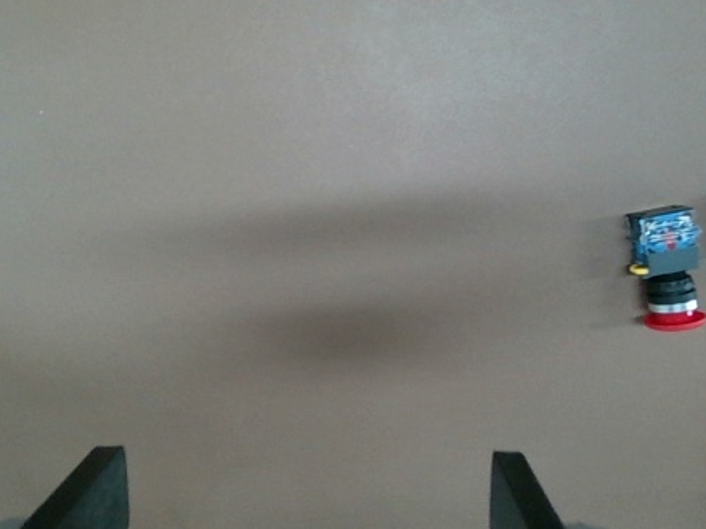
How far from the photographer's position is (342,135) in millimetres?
420

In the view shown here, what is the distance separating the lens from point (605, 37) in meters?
0.394

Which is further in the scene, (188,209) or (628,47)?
(188,209)

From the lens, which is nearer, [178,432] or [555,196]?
[555,196]

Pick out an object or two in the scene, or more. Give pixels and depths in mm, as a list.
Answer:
- red-capped button [671, 270]: 393 mm

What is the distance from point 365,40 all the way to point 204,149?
13.2 cm

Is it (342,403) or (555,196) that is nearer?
(555,196)

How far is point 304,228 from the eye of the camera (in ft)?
1.427

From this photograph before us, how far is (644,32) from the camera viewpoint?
39.1cm

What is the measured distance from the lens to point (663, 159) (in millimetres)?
407

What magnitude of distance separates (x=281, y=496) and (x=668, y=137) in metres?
0.378

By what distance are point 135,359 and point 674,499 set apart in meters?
0.410

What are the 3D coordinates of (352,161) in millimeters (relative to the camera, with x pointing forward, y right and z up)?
(423, -1, 71)

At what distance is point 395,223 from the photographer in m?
0.429

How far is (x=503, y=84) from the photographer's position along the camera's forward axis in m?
0.405

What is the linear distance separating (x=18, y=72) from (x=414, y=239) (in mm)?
300

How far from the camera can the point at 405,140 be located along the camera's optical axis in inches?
16.42

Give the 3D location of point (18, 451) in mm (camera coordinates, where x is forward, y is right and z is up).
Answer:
(488, -262, -146)
